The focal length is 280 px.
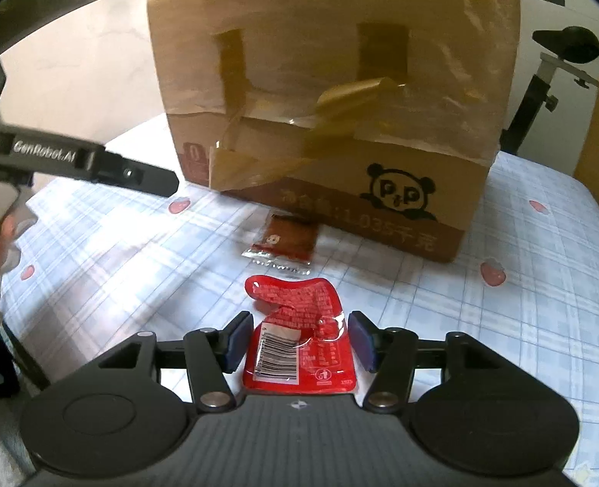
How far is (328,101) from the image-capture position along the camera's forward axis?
13.2 centimetres

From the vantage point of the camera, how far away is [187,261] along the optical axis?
0.213m

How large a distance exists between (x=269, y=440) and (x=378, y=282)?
0.158 metres

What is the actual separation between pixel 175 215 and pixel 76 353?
15.9cm

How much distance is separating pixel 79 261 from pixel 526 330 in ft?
1.262

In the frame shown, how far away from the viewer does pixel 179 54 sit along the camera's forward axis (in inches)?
7.42

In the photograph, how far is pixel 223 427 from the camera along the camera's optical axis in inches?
1.82

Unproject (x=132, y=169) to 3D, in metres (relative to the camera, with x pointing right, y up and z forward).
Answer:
(-0.089, 0.039, 0.131)

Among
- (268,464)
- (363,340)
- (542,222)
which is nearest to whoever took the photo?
(268,464)

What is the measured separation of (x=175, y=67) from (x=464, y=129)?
0.756 feet

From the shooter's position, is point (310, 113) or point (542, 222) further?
point (542, 222)

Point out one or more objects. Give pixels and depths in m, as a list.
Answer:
- small dark brown sachet (285, 238): 0.225 m
- red packet (301, 334): 0.126 m

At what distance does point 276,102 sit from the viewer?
17.8cm

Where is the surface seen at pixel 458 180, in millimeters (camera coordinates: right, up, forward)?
(96, 38, 151)

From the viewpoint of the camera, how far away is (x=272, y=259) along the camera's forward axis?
0.690 feet

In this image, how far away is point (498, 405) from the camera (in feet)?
0.144

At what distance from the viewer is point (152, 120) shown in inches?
21.18

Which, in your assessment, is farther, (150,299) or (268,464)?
(150,299)
